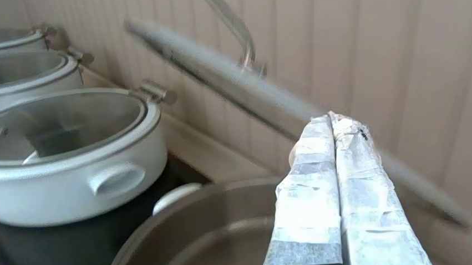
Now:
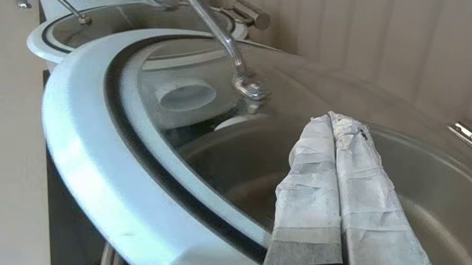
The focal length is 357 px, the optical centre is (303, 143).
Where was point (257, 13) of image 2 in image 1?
[165, 90]
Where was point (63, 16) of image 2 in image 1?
out of view
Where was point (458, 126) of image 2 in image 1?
hidden
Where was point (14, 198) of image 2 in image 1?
out of view
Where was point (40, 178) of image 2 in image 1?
out of view
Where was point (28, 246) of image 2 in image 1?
out of view
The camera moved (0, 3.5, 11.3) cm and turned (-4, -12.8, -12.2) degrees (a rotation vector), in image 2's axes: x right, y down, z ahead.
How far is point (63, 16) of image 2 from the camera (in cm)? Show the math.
Match in image 1: out of view, so can't triangulate
Estimated depth: about 56.3 cm
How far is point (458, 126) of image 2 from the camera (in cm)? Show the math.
Match in image 1: hidden, so can't triangulate
Estimated depth: about 36.8 cm
